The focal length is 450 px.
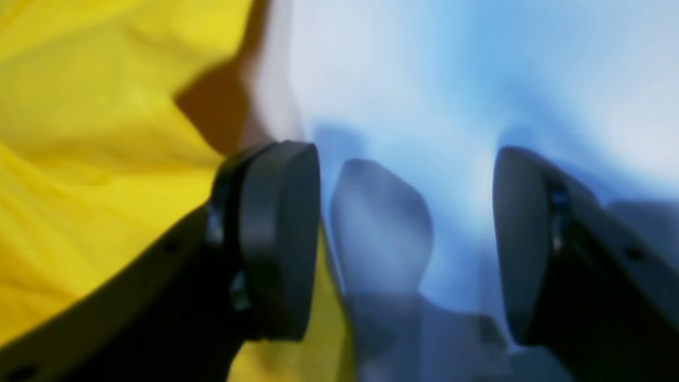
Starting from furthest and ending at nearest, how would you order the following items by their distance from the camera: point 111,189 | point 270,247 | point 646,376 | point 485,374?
point 111,189 > point 485,374 > point 270,247 > point 646,376

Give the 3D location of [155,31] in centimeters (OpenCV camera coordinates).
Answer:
(-5.5, -4.9, 15.1)

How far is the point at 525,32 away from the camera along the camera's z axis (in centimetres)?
10.6

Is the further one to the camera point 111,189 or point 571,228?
point 111,189

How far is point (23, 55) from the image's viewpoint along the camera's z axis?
0.566 feet

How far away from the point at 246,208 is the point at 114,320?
2.9cm

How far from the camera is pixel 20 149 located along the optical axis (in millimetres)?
182

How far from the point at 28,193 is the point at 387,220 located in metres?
0.140

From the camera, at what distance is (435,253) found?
0.123 meters

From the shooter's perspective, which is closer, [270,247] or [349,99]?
[270,247]

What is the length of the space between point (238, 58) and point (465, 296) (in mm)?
96

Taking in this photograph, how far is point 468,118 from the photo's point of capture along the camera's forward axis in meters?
0.114

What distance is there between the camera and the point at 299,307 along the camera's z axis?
9.8cm

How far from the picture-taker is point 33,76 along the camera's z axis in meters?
0.170

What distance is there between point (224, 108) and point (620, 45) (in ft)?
0.360

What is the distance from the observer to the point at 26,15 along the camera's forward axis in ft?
0.567

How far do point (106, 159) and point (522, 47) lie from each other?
0.140m

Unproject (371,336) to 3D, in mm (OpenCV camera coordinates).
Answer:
(10, 44, 134)

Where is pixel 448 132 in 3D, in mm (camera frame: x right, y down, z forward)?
(29, -15, 117)

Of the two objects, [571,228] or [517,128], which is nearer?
[571,228]

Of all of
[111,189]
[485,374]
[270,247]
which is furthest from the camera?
[111,189]

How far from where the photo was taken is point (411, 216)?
124mm

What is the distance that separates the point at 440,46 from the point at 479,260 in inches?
2.23
